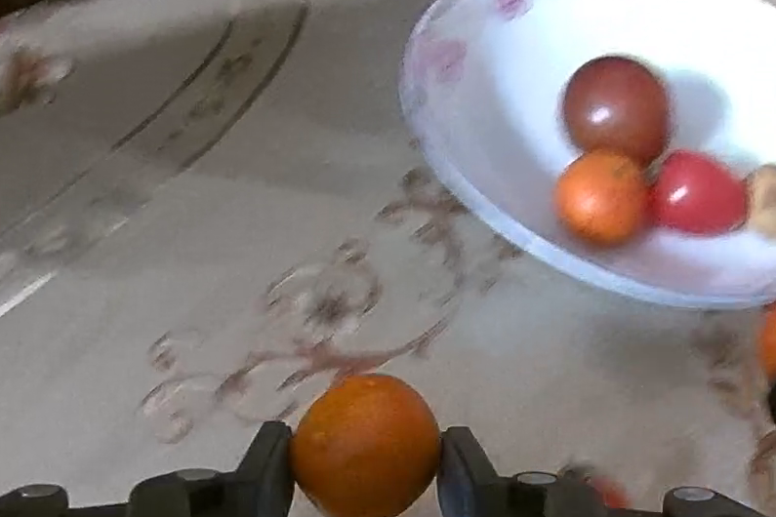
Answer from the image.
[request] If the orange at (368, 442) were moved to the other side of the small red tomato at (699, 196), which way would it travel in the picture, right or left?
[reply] right
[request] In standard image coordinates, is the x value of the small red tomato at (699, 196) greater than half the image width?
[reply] yes
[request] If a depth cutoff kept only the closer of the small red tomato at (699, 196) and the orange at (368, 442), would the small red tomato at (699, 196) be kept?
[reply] no
